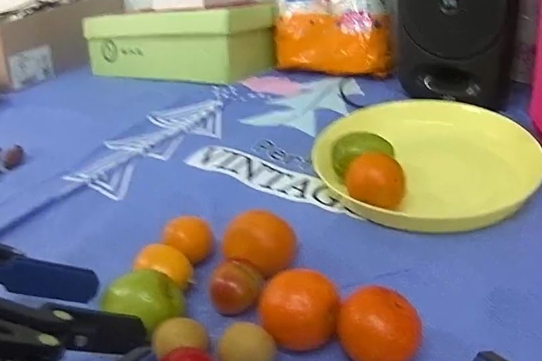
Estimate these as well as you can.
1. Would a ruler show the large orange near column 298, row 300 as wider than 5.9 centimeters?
Nope
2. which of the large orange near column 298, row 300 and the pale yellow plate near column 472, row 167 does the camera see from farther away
The pale yellow plate is more distant.
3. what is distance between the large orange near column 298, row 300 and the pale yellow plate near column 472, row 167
The distance is about 0.225 meters.
